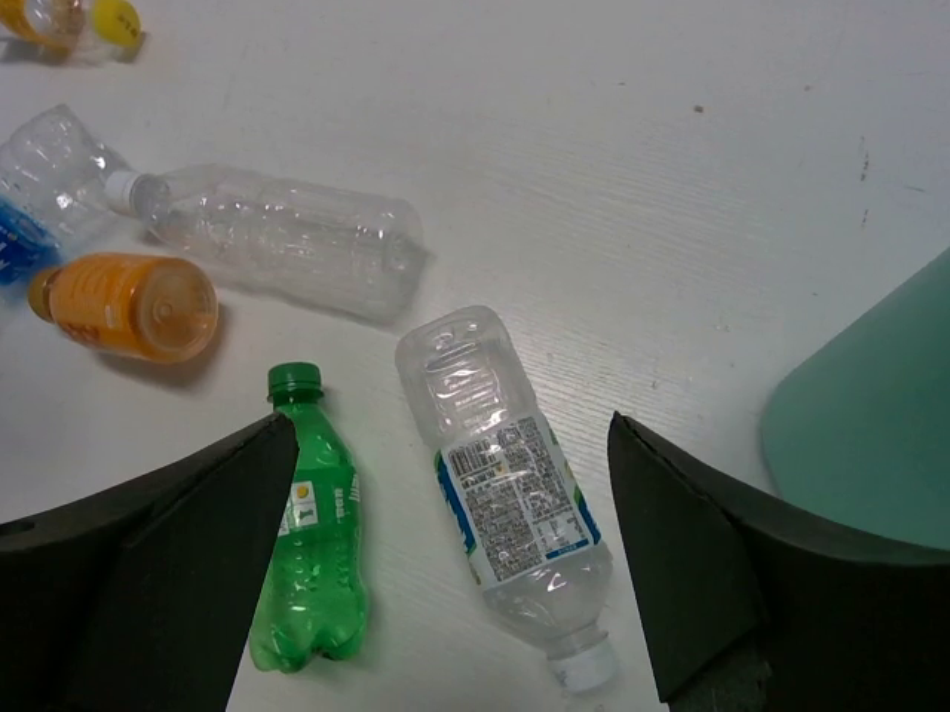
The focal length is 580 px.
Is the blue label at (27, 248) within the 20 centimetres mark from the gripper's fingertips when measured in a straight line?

No

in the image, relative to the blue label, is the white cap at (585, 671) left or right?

right

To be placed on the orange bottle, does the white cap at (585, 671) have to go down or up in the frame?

up

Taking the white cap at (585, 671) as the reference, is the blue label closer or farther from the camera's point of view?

farther

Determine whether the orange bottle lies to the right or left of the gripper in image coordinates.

left

